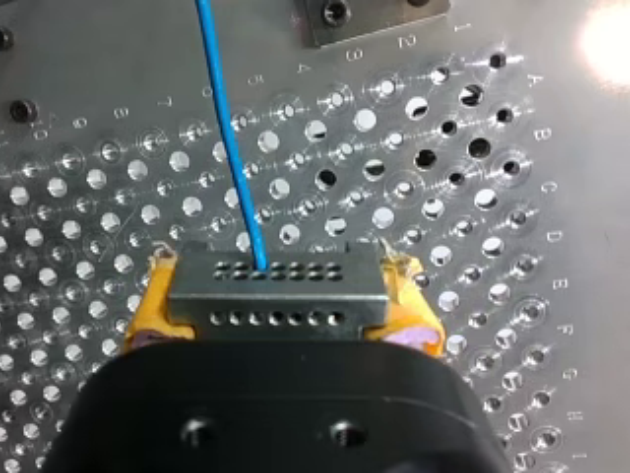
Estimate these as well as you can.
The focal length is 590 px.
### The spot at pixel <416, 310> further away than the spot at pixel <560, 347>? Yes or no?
no

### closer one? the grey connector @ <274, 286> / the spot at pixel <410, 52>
grey connector @ <274, 286>

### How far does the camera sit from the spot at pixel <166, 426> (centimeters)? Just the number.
7.2

